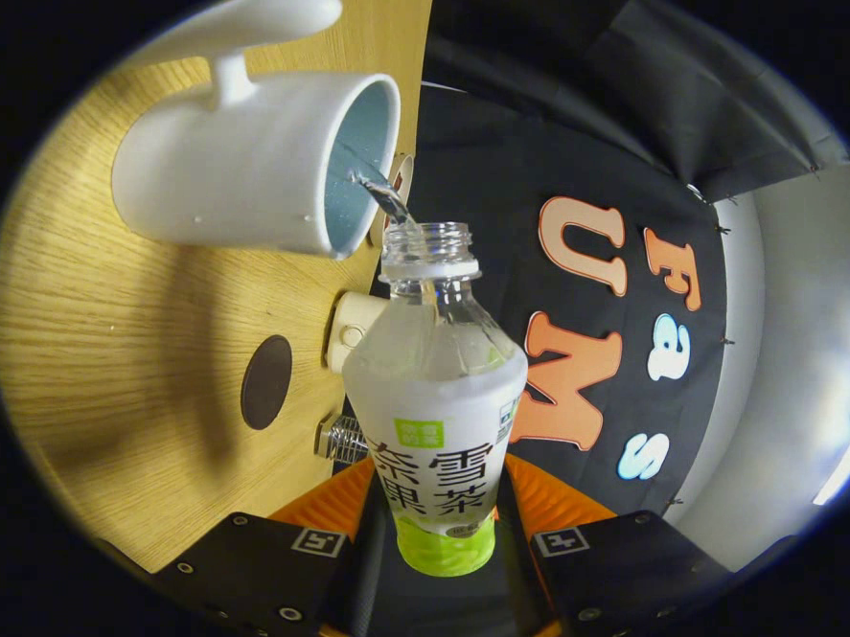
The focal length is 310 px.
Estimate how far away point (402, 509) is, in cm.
11.0
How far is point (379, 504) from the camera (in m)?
0.104
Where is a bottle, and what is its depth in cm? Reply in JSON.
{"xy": [433, 368], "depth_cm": 8.3}
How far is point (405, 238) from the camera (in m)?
0.087
